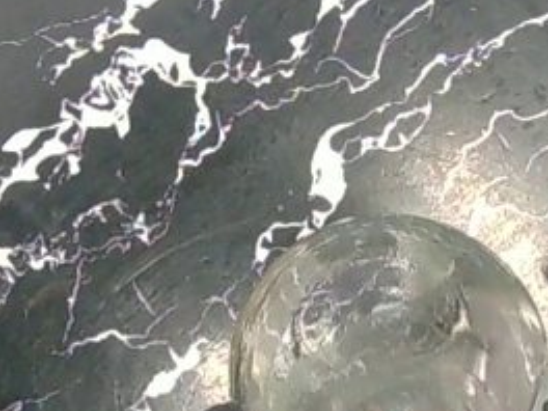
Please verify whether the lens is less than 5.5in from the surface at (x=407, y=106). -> Nope
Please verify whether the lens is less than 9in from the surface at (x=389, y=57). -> Nope
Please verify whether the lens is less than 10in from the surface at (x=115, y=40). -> Nope
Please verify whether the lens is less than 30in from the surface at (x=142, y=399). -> Yep
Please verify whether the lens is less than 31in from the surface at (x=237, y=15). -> Yep
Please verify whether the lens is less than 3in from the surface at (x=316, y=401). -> Nope
